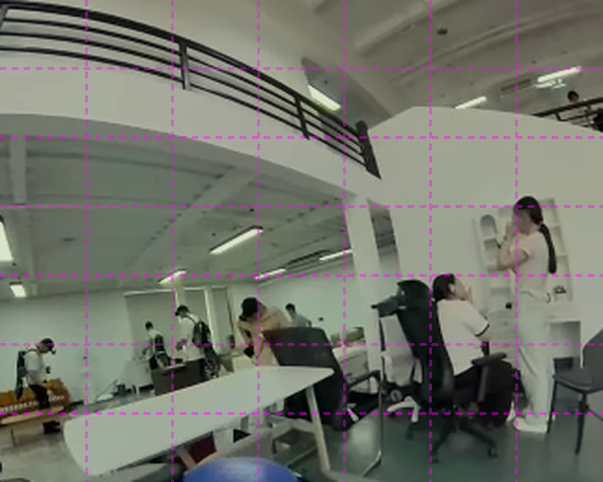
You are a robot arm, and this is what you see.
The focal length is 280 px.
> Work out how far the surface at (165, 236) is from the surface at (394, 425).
Roughly 386 cm.
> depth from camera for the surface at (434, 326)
Roughly 160 cm.
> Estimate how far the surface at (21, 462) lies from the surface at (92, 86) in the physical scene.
Roughly 424 cm.
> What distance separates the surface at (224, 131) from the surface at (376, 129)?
Roughly 323 cm.
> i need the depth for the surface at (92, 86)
Roughly 149 cm.
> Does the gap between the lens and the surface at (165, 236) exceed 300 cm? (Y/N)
Y.
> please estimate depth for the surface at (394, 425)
Roughly 207 cm.
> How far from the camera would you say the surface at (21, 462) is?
Roughly 167 cm.
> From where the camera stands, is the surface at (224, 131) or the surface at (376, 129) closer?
The surface at (224, 131).
